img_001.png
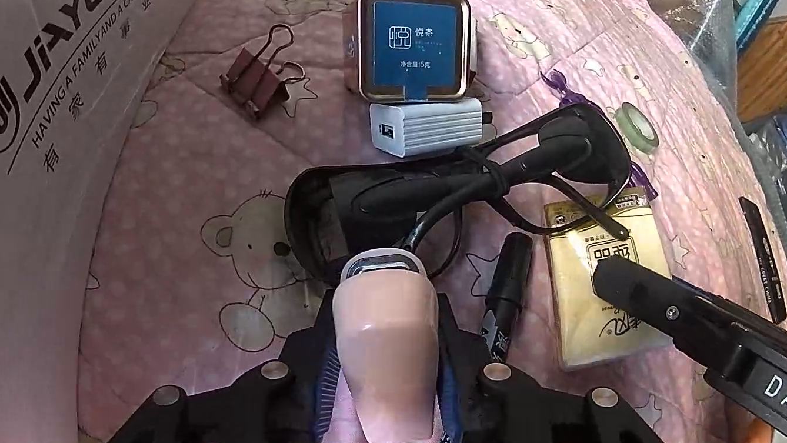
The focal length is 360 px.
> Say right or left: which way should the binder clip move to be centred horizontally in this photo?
right
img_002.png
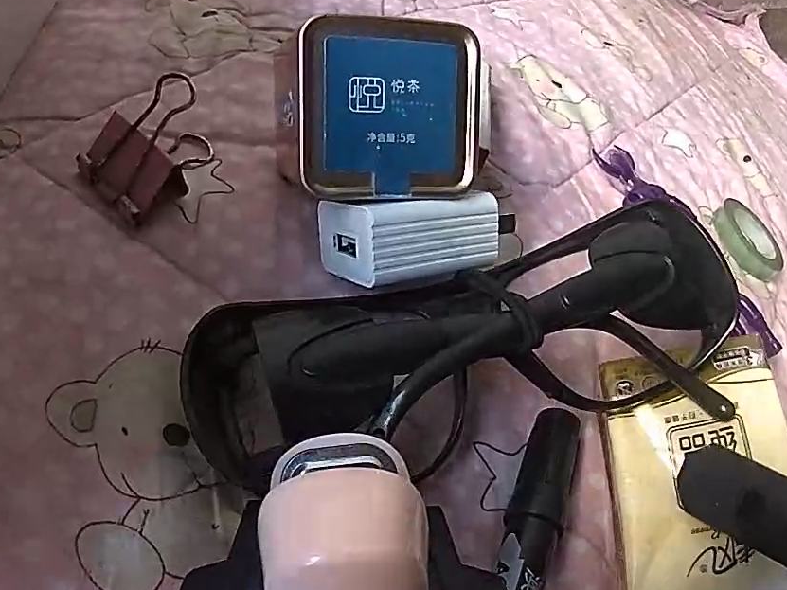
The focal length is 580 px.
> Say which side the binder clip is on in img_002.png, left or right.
left
